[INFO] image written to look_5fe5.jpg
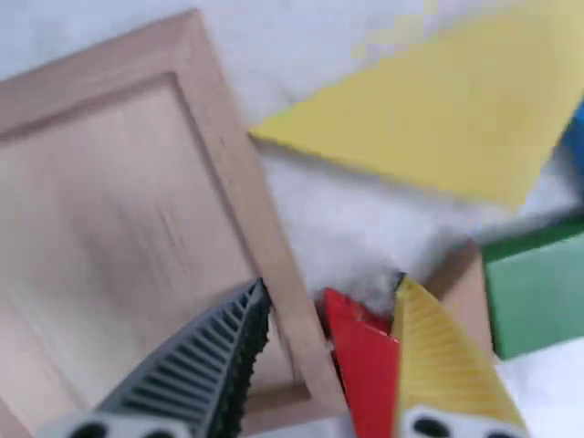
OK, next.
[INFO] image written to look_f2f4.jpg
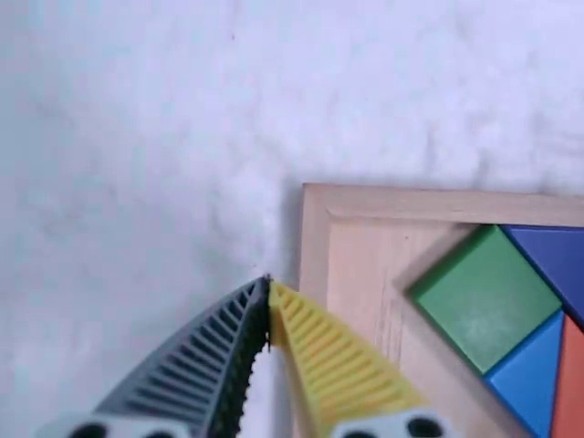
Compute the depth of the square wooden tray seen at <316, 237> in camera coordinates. 11.8 cm.
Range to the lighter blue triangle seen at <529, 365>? 12.0 cm.
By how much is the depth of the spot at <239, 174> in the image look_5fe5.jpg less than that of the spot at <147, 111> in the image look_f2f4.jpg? 2.5 cm.
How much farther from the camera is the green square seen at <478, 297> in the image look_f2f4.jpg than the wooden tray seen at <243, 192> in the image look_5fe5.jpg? 2.3 cm.
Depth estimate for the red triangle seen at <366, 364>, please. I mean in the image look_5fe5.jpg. 11.3 cm.
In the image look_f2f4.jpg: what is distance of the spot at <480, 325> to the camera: 11.9 cm.
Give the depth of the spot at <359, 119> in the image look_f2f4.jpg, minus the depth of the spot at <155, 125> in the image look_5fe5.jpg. 2.7 cm.
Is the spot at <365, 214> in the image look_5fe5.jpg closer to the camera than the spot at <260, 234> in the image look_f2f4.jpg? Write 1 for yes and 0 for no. 1
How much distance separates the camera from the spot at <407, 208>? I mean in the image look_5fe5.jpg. 10.1 cm.
